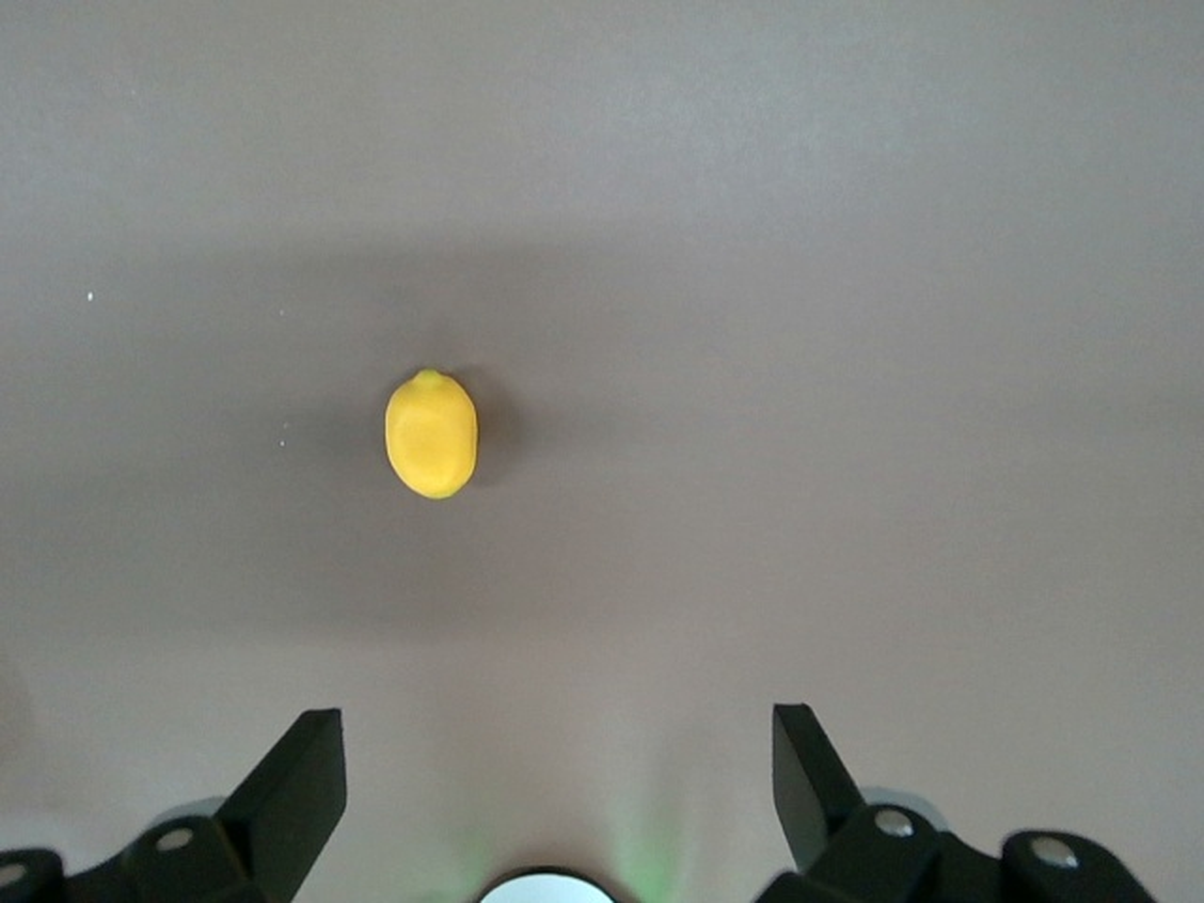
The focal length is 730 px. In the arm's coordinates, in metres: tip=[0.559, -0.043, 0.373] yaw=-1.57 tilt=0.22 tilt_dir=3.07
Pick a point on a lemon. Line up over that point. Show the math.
Lemon: at (427, 414)
Spot straight below the gripper: (593, 360)
Error right in the image: about -0.108 m
Error up in the image: about -0.024 m
Image right, in the arm's axes = (cos(yaw), sin(yaw)) = (cos(-1.57), sin(-1.57)) = (0.001, -1.000)
Image up, in the arm's axes = (-sin(yaw), cos(yaw)) = (1.000, 0.001)
Move = error right * image right + error up * image up = -0.108 * (0.001, -1.000) + (-0.024) * (1.000, 0.001) = (-0.024, 0.108) m
Goal = tip + move = (0.559, -0.043) + (-0.024, 0.108) = (0.535, 0.065) m
Distance to move = sqrt((-0.024)^2 + 0.108^2) = 0.111 m
Lined up before moving (within 0.02 m)? 0.111 >= 0.02, so no
